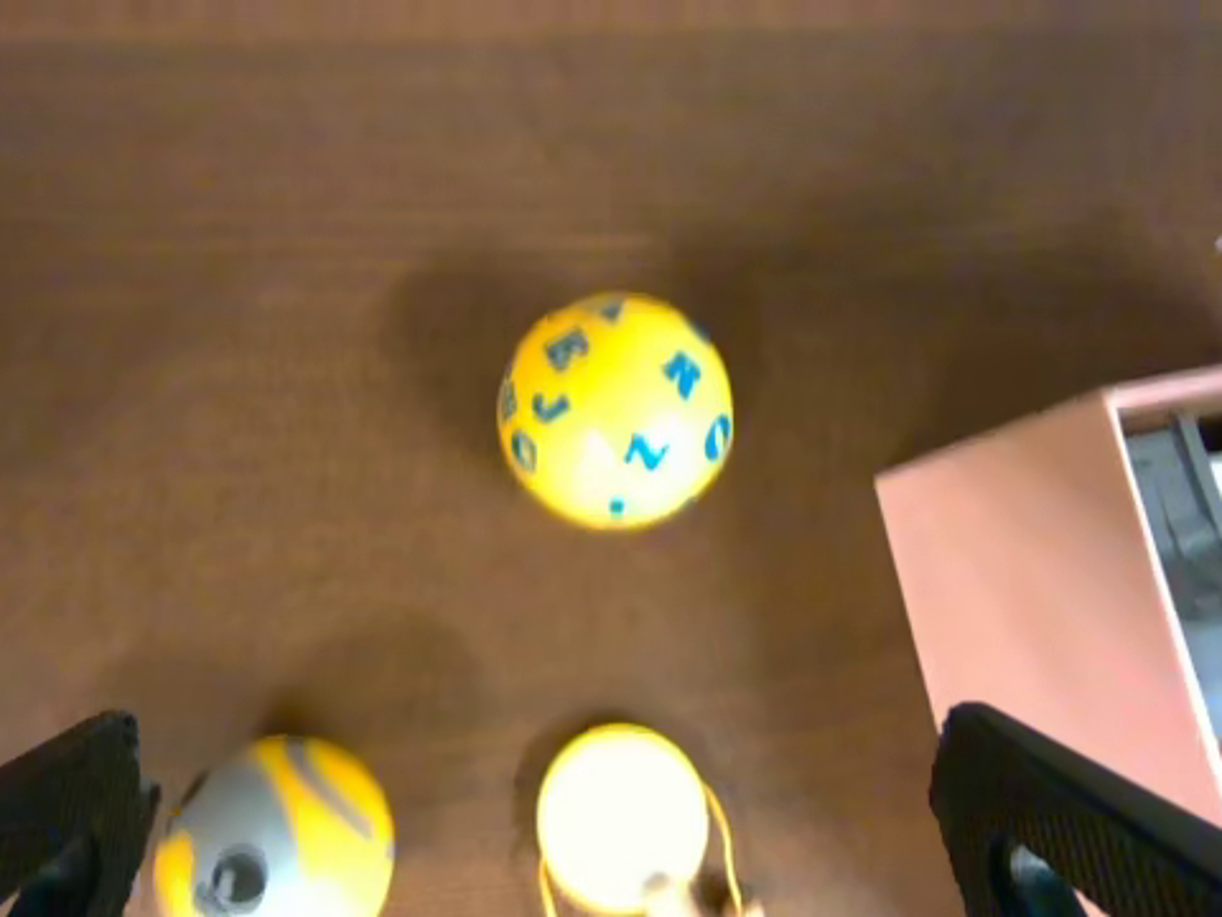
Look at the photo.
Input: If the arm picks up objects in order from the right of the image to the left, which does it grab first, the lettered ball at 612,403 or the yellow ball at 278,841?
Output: the lettered ball
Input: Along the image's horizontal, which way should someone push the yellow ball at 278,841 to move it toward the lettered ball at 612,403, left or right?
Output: right
